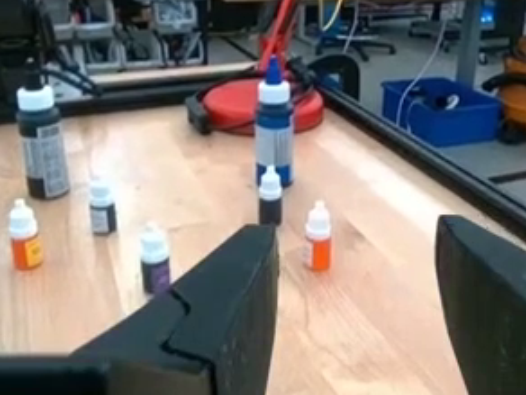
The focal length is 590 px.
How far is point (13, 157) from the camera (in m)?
0.593
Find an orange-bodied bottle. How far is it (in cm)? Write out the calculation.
Pixel: (317, 253)
Endpoints: (317, 201), (317, 271)
Apparent size = 271 − 201 = 70 px
Real size ≈ 5.0 cm
Depth = focal length × real size / apparent size = 590 × 5.0 / 70 = 42.1 cm
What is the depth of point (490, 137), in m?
3.033
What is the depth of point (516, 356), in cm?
7.5
